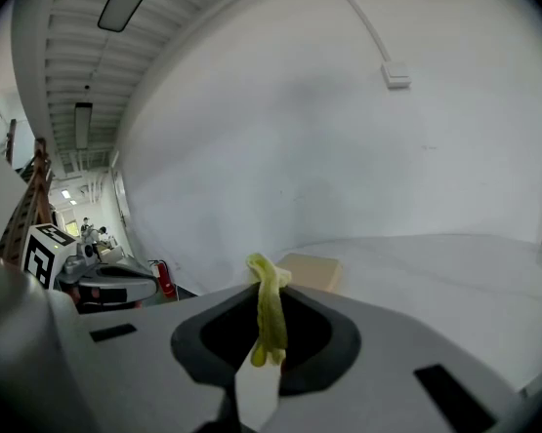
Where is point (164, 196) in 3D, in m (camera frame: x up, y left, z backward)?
(0.164, 0.914, -1.098)

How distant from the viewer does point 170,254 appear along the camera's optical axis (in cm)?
132.7

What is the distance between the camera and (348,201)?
20.28 inches

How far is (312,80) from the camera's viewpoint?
1.417ft

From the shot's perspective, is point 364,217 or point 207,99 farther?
point 207,99

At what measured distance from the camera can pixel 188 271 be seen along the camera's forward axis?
1220mm

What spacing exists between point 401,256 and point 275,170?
1.822 feet

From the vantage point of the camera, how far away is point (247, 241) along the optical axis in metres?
0.789

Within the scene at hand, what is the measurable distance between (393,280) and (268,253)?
0.559m

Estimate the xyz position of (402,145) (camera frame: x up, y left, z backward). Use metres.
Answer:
(0.238, -0.454, -0.373)

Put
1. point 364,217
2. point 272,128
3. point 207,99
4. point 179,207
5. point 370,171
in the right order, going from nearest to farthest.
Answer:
point 370,171, point 364,217, point 272,128, point 207,99, point 179,207

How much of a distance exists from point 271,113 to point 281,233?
53.8 cm

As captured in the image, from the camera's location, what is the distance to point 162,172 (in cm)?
103.1

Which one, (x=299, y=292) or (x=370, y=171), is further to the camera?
(x=370, y=171)

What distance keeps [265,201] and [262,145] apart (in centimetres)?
25.2

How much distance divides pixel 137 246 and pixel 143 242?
55.1 cm

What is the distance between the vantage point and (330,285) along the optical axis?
0.287 metres

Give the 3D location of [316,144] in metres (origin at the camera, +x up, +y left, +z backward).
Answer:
(0.271, -0.175, -0.508)

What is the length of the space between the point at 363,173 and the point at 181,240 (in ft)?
4.375

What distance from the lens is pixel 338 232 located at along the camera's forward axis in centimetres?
56.2

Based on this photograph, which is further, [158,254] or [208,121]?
[158,254]

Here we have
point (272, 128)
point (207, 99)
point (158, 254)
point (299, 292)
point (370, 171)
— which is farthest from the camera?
point (158, 254)

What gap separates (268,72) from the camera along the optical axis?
0.487m
